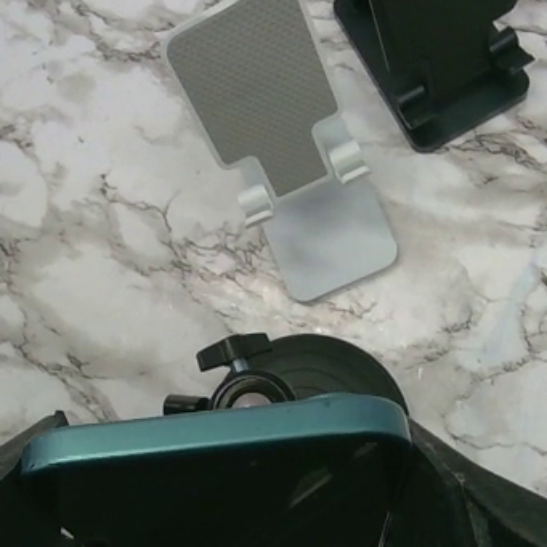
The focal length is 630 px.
Q1. What is the fingertip distance to the phone at pixel (241,510) (centimetres)?
A1. 2.1 cm

Q2. Where is the dark stand at pixel (416,18) left-right relative to the gripper fingers, and how far?
A. 8.4 cm to the left
B. 8.4 cm to the right
A2. B

Q3. If I'm looking through this camera, how far away is the dark stand at pixel (416,18)?
A. 15.5 cm
B. 8.1 cm
C. 29.4 cm
A3. C

